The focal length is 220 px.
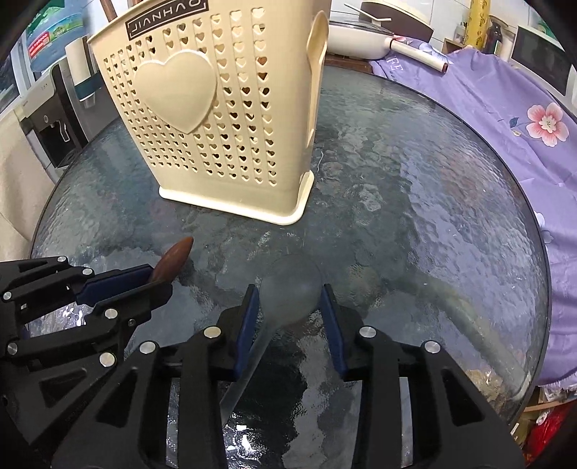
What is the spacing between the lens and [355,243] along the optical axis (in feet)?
0.503

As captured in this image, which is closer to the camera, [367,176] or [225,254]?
[225,254]

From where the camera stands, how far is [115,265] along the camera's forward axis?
0.141 metres

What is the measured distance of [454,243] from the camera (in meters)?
0.153

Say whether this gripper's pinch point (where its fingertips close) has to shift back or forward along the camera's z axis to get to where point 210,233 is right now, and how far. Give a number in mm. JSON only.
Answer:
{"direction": "forward", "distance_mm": 29}

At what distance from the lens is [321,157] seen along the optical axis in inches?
8.15

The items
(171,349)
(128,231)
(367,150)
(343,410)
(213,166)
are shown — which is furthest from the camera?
(367,150)

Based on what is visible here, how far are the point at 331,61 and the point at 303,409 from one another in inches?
27.60

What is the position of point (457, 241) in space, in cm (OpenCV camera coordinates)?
(14.7, 0.7, 15.3)

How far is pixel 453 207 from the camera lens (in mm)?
175

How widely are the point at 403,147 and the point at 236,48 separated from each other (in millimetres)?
228

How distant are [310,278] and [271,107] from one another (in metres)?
0.101

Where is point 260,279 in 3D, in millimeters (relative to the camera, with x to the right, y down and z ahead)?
(-18, 29, 139)

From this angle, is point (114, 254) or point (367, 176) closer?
point (114, 254)

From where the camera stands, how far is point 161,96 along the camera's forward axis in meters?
0.088

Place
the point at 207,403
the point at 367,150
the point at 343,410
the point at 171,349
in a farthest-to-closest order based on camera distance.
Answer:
the point at 367,150, the point at 343,410, the point at 171,349, the point at 207,403

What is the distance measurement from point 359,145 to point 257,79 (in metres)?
0.175

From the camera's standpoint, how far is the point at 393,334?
0.384ft

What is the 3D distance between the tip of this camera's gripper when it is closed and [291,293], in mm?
5

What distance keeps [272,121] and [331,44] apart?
63.5 centimetres

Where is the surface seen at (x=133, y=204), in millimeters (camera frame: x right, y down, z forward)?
(-151, -28, 177)

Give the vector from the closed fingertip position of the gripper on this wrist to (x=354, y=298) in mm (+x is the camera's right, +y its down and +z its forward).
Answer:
(40, 4, 2)

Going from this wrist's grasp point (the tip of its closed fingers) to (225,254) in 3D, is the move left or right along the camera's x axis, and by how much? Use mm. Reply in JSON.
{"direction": "left", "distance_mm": 45}

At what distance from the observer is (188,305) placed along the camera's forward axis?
0.420 feet

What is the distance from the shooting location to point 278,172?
0.121m

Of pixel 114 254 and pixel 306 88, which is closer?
pixel 306 88

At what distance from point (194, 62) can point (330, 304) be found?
0.127m
